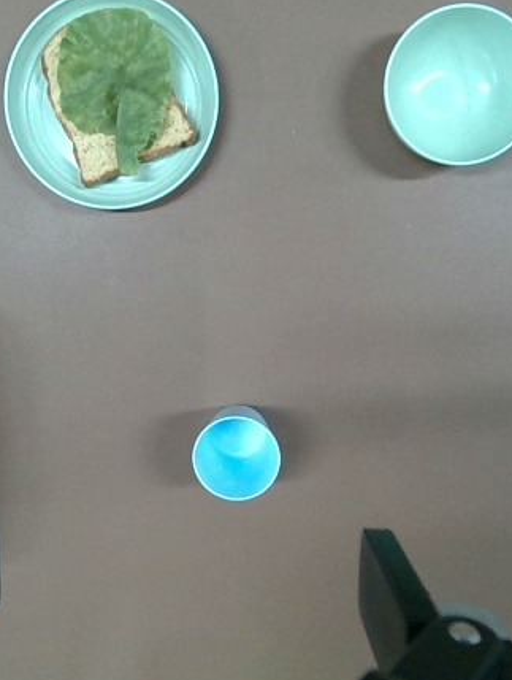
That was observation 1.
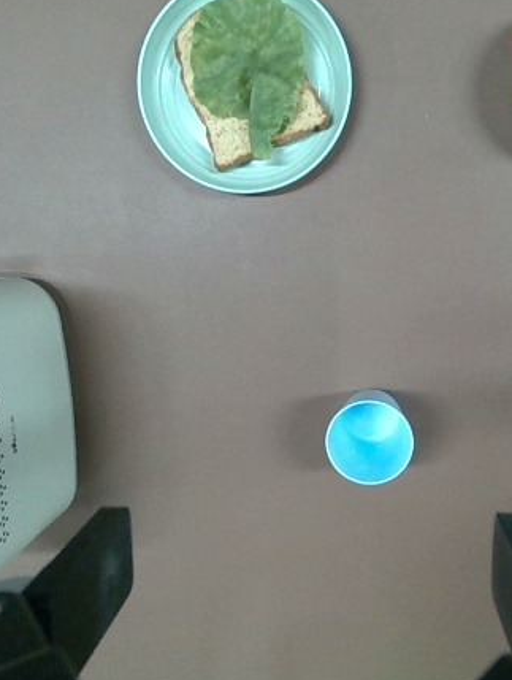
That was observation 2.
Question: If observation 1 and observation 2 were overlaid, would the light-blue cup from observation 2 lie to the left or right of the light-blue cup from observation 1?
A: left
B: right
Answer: B: right

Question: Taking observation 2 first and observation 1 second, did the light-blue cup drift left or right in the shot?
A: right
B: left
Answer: B: left

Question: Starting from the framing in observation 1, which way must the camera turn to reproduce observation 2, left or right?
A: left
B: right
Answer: A: left

